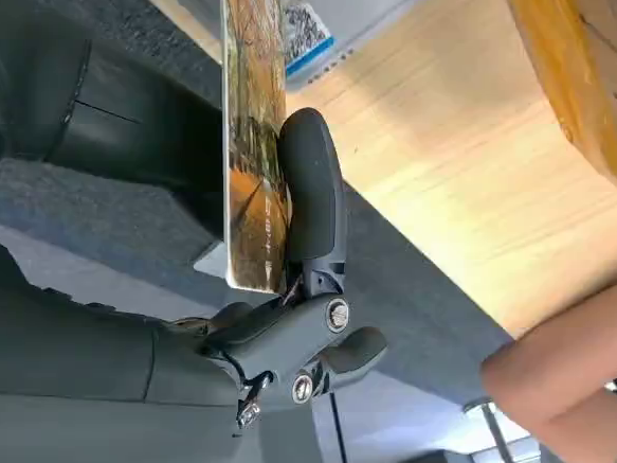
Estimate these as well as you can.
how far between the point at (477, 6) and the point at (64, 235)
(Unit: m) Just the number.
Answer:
1.38
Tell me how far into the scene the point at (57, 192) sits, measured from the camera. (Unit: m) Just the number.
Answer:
1.19
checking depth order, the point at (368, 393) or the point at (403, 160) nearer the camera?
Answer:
point at (403, 160)
